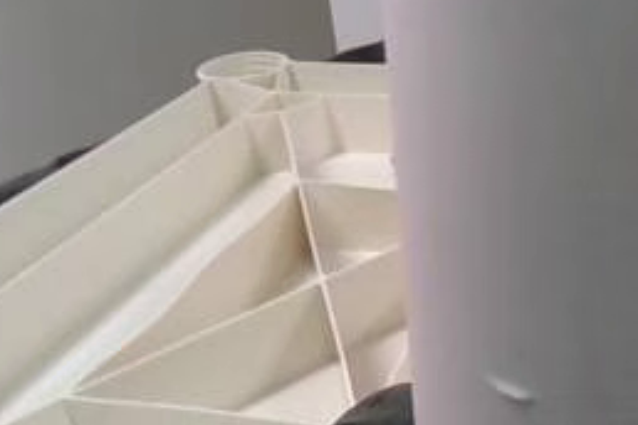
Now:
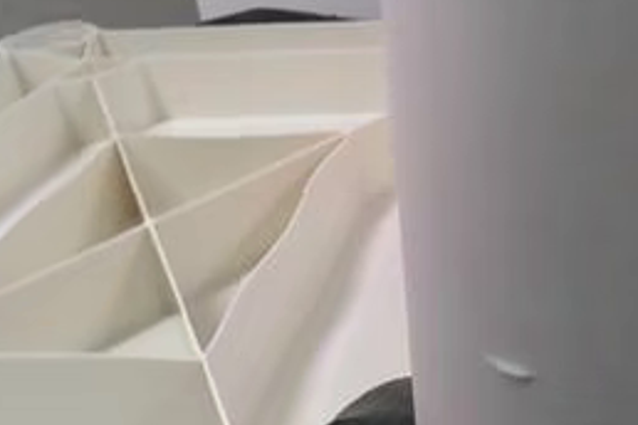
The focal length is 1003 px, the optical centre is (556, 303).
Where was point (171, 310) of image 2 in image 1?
[334, 357]
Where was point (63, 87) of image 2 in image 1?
[253, 121]
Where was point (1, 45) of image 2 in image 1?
[201, 71]
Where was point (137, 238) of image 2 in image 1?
[311, 290]
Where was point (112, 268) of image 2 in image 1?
[286, 315]
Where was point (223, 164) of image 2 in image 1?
[394, 215]
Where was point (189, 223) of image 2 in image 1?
[360, 278]
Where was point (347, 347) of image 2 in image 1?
out of view
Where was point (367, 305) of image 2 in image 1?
hidden
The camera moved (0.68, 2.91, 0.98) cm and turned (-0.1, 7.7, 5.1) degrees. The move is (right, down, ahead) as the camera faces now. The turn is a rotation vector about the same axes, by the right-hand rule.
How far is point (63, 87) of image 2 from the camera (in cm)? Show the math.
Match in image 1: (253, 121)
Lens distortion: small
Without the rotation = (253, 121) rotated by (0.1, -7.7, -5.1) degrees = (82, 145)
Disparity in y = 145 - 87 = 58 px
Pixels from centre = 145 - 303 = -158 px
Depth = (focal length * move down - pixels from centre * move ahead) / disparity = (1003 * 2.91 - (-158) * 0.98) / 58 = (2918.73 - (-154.84)) / 58 = 3073.57 / 58 = 53.0 cm
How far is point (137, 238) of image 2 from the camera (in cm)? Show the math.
Match in image 1: (311, 290)
Lens distortion: small
Without the rotation = (311, 290) rotated by (0.1, -7.7, -5.1) degrees = (162, 317)
Disparity in y = 317 - 238 = 79 px
Pixels from centre = 317 - 303 = 14 px
Depth = (focal length * move down - pixels from centre * move ahead) / disparity = (1003 * 2.91 - 14 * 0.98) / 79 = (2918.73 - 13.72) / 79 = 2905.01 / 79 = 36.8 cm
